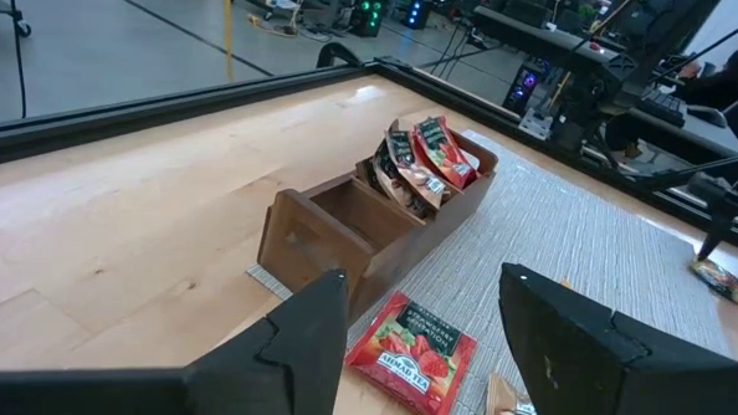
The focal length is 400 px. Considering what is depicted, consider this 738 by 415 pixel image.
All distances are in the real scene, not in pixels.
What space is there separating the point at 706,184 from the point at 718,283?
121 millimetres

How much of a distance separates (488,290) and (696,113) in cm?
138.4

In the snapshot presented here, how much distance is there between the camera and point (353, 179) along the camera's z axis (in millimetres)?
312

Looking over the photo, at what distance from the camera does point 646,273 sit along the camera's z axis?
17.36 inches

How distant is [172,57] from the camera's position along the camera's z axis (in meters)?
2.70

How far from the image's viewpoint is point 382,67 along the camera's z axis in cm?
75.3

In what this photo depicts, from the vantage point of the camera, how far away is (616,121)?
3.367 ft

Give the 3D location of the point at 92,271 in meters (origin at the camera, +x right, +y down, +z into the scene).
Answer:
(-0.160, 0.037, 0.237)

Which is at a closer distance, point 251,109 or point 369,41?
point 251,109

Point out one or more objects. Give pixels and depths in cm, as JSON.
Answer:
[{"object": "red strawberry packet", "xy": [409, 348], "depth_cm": 25.2}]

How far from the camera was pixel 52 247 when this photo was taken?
9.50 inches

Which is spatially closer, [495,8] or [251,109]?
[251,109]

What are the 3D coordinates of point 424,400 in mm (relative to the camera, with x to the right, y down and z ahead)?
(31, 109, 226)

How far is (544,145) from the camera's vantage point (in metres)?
0.68

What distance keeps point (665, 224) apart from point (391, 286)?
0.52m

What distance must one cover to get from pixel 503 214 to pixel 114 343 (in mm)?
379

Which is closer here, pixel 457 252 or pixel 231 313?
pixel 231 313

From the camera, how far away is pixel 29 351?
19.3cm
